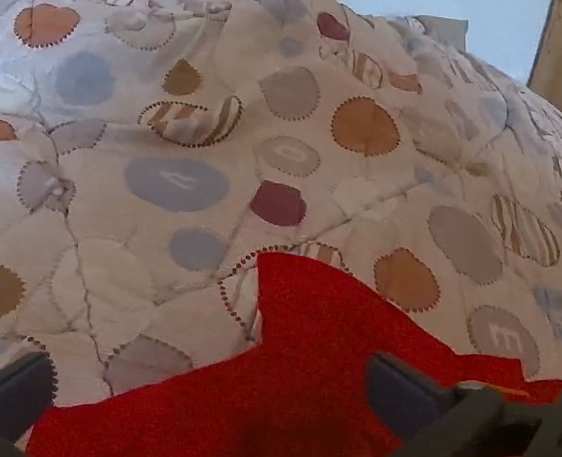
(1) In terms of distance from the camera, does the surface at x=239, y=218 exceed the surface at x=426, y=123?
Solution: No.
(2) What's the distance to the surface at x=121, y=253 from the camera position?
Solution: About 28.0 cm.
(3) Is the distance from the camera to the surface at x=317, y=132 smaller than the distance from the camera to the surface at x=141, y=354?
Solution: No.
